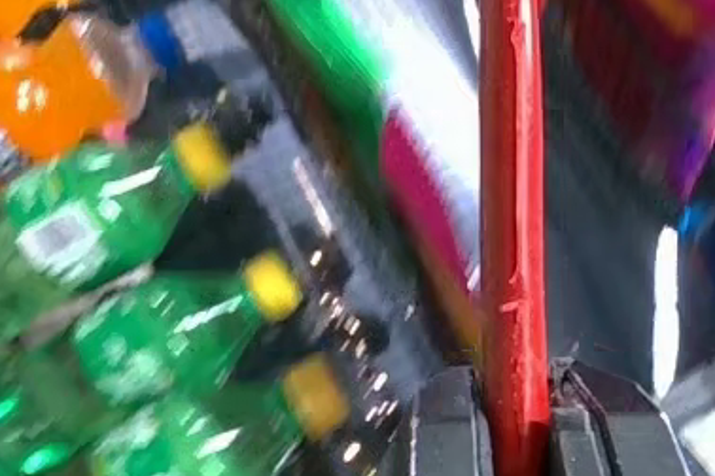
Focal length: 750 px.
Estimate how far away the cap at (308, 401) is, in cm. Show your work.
Real span ≈ 2.2 cm
Opposite edges: (291, 410), (339, 386)
Span in the image = √((339 − 291)² + (410 − 386)²) = 54 px
Distance from the camera = focal length × real span ÷ span in the image = 750 × 2.2 ÷ 54 = 30.6 cm
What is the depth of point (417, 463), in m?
0.07
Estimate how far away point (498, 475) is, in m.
0.08
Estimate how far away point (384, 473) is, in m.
0.07
